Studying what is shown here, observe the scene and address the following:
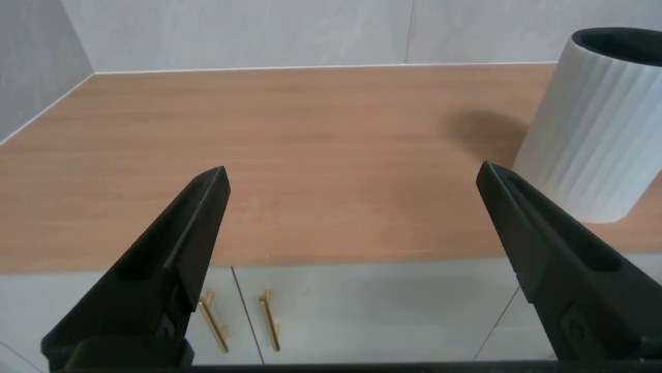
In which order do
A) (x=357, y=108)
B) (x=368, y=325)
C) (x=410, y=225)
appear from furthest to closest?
(x=357, y=108)
(x=368, y=325)
(x=410, y=225)

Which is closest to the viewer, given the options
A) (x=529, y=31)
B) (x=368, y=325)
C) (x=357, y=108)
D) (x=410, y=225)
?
(x=410, y=225)

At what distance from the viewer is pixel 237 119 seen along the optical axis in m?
0.617

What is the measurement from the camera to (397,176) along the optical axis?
48.8 centimetres

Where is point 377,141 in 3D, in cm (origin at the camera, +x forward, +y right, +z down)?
(55.8, 7.8, -8.4)

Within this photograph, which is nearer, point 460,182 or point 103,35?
point 460,182

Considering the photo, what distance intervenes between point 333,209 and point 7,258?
38.9 cm

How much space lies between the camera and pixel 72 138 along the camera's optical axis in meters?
0.575

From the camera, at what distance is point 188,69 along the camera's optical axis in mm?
799

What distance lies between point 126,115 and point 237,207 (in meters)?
0.370

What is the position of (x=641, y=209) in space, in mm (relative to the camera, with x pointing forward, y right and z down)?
(439, 417, 24)

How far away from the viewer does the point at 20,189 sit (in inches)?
18.62

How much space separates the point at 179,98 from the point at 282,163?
0.327m

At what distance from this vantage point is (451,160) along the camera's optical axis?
1.706 ft

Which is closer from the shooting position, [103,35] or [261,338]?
[261,338]

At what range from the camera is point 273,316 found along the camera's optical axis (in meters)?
0.461

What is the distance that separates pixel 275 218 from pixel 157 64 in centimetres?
60.0

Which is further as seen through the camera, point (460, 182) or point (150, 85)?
point (150, 85)

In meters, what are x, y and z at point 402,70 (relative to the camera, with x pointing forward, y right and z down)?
(0.786, 0.171, -0.286)

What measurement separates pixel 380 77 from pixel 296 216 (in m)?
0.468

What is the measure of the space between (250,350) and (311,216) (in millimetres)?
280

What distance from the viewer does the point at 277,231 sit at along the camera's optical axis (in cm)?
41.0

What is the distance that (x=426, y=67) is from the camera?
2.637 feet
